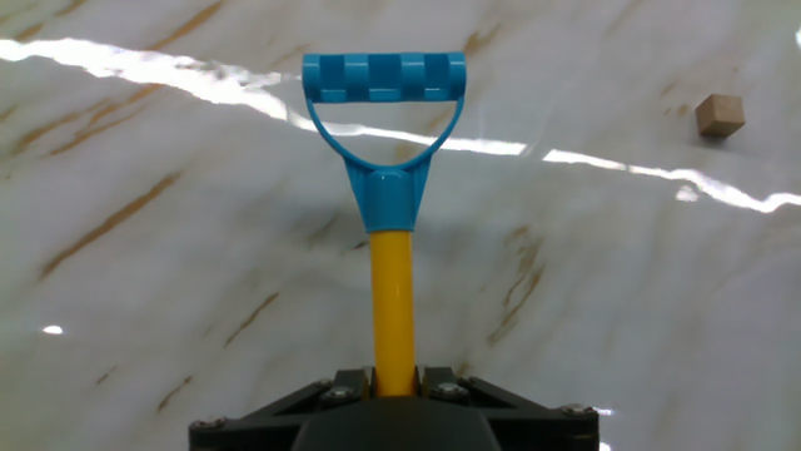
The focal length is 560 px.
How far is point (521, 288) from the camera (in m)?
0.321
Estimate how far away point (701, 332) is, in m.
0.322
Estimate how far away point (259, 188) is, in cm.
32.7
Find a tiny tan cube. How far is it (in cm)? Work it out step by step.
Location: (721, 117)
Edge pixels: (720, 95), (720, 137)
Span in the image = 137 − 95 = 42 px
Physical span ≈ 2.6 cm
Distance = focal length × physical span ÷ span in the image = 560 × 2.6 ÷ 42 = 34.7 cm
